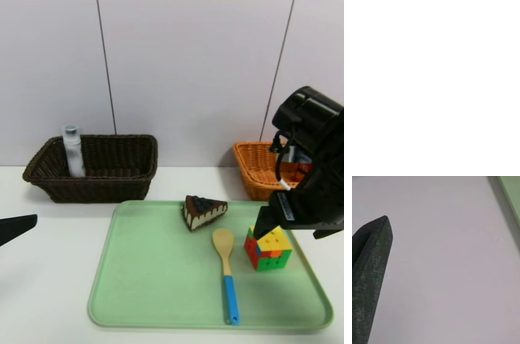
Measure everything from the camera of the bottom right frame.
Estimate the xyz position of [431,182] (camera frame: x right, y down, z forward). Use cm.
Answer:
(-0.3, -7.5, 36.1)

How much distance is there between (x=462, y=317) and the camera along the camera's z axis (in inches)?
12.32

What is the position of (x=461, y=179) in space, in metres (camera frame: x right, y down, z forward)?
(0.026, -0.079, 0.361)

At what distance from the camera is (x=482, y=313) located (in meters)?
0.313

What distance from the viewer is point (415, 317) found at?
1.031 ft

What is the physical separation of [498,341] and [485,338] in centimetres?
1.1

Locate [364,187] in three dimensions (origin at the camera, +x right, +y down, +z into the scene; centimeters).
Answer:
(-6.5, -6.8, 36.1)

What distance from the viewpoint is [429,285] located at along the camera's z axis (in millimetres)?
324

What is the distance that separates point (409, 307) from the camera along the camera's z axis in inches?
12.51

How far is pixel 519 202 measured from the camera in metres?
0.347

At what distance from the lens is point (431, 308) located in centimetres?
31.7

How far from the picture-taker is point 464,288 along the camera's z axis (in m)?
0.322

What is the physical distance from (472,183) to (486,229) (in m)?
0.051

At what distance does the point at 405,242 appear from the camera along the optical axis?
0.339 metres
